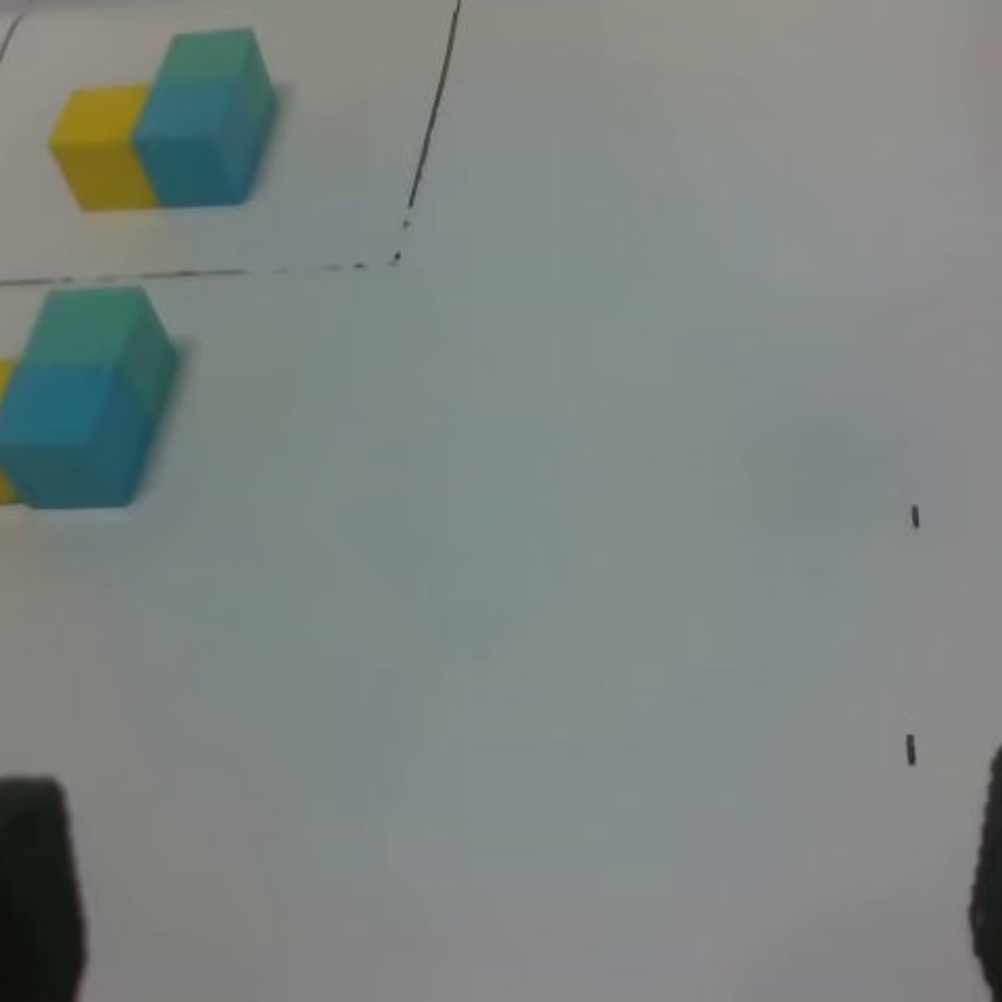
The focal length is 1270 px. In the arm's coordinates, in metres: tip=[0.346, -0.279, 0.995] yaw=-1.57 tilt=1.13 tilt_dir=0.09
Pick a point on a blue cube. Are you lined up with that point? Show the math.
Blue cube: at (72, 428)
Where the gripper would land, going straight down: below the picture
Gap right in the picture ~ -0.177 m
Gap up in the picture ~ 0.275 m
Picture right, in the arm's axes = (cos(yaw), sin(yaw)) = (cos(-1.57), sin(-1.57)) = (0.001, -1.000)
Picture up, in the arm's axes = (-sin(yaw), cos(yaw)) = (1.000, 0.001)
Move = gap right * picture right + gap up * picture up = -0.177 * (0.001, -1.000) + 0.275 * (1.000, 0.001) = (0.275, 0.177) m
Goal = tip + move = (0.346, -0.279) + (0.275, 0.177) = (0.621, -0.102) m
Length of the move = sqrt(0.275**2 + 0.177**2) = 0.327 m
Lined up (within 0.02 m)? 0.327 >= 0.02, so no
